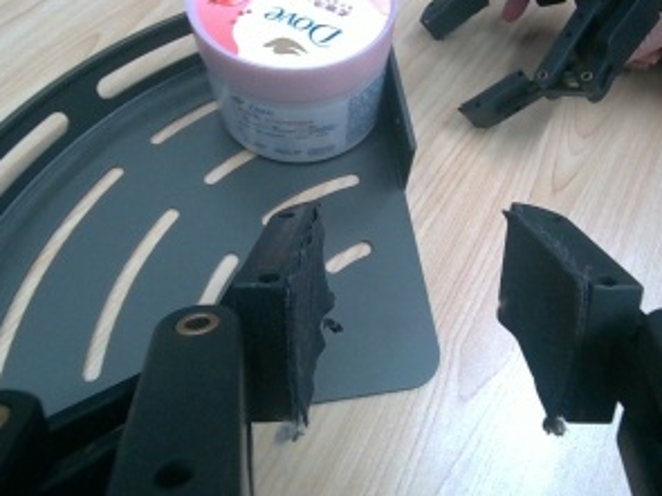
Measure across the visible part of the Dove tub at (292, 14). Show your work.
True size ≈ 8.2 cm
Edge pixels: (203, 59), (387, 59)
Apparent size = 387 - 203 = 184 px
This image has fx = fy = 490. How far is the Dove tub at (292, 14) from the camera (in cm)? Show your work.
Depth = focal length × true size / apparent size = 490 × 8.2 / 184 = 21.8 cm
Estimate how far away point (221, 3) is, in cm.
21.5
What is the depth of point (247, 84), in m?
0.211
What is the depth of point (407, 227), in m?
0.252
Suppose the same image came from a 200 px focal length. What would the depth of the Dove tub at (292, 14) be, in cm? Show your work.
Depth = focal length × true size / apparent size = 200 × 8.2 / 184 = 8.9 cm
